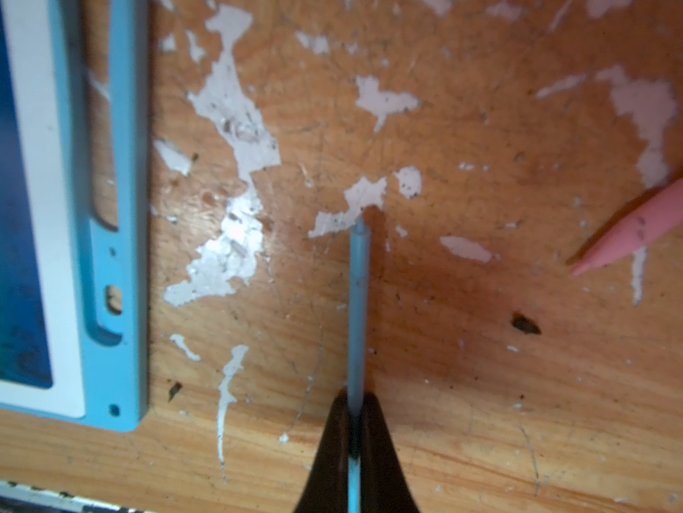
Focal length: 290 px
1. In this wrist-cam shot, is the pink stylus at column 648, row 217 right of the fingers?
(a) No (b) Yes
(b)
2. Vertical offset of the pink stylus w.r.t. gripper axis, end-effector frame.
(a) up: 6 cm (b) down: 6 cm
(a)
